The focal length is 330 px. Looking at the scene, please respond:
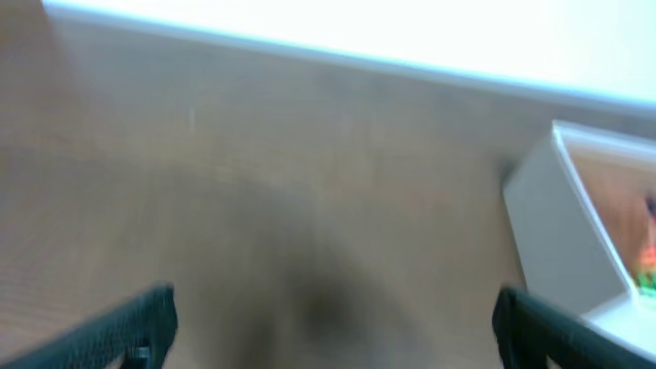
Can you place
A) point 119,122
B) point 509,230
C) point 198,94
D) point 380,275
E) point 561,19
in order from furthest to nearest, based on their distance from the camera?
point 561,19
point 198,94
point 119,122
point 509,230
point 380,275

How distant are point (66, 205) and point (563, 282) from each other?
0.455m

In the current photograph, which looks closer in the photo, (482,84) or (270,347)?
(270,347)

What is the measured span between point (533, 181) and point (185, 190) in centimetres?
36.3

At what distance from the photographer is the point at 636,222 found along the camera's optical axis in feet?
0.952

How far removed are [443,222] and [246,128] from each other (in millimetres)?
272

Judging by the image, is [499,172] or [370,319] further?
[499,172]

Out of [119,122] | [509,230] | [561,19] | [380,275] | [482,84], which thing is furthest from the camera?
[482,84]

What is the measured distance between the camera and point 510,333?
0.280 ft

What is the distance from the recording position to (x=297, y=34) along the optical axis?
58.1 centimetres

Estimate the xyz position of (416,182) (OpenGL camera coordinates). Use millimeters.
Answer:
(106, 3, -408)

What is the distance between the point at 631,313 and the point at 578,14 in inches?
19.99

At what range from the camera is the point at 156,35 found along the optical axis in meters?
0.590

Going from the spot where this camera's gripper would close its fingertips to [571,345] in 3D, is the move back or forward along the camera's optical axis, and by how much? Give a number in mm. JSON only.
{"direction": "back", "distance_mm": 31}

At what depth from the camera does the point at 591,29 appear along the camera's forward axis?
1.749ft

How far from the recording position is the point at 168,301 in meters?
0.091

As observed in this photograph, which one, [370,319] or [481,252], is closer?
[370,319]

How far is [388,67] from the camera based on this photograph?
61.1cm

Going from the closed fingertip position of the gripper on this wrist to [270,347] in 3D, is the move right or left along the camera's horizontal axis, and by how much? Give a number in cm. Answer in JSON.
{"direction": "left", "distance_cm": 4.6}

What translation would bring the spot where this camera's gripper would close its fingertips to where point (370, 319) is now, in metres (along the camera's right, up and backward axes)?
(0.035, -0.080, -0.187)

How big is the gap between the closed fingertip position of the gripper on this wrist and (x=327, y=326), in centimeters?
19.6

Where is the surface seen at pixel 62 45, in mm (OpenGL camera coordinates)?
(-427, 222, -524)

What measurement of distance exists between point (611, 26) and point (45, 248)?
0.800 m

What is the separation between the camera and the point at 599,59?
0.566 m

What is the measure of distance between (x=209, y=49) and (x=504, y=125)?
0.511m

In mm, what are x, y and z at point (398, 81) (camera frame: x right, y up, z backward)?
(119, 182, -585)

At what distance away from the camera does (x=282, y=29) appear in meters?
0.578
